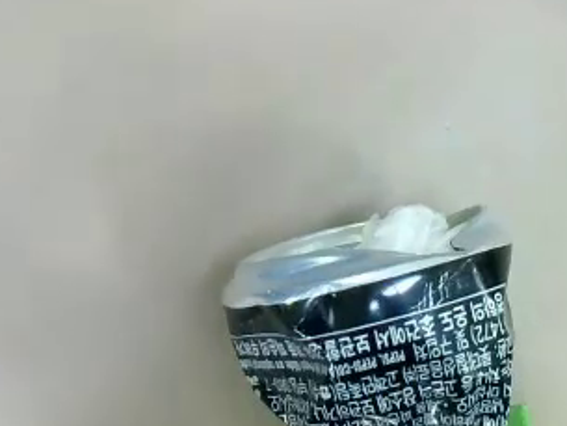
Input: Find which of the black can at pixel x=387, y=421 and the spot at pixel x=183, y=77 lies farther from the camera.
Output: spot at pixel x=183, y=77
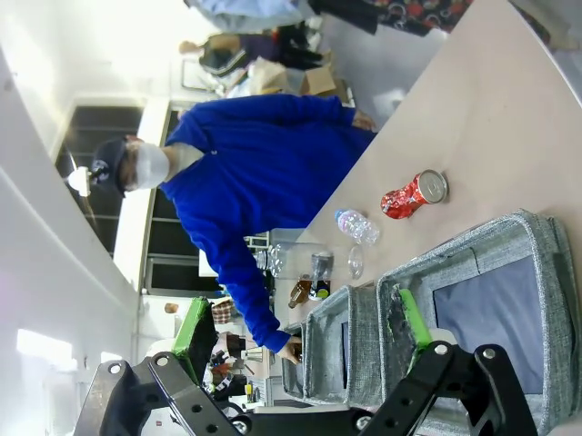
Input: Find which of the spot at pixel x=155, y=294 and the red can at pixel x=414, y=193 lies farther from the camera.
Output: spot at pixel x=155, y=294
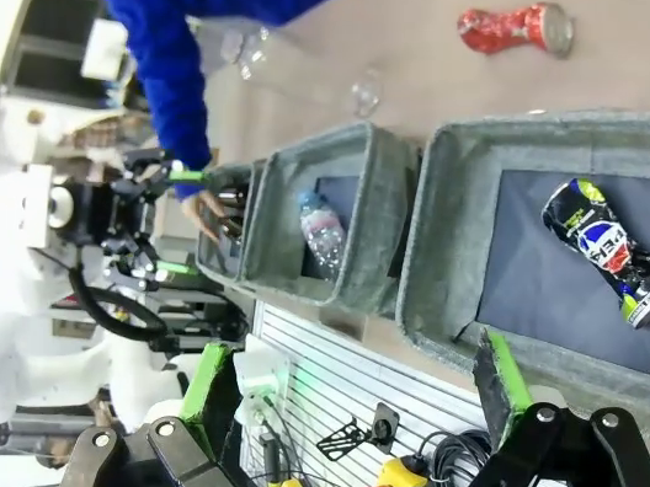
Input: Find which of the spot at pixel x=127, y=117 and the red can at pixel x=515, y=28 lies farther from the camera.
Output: spot at pixel x=127, y=117
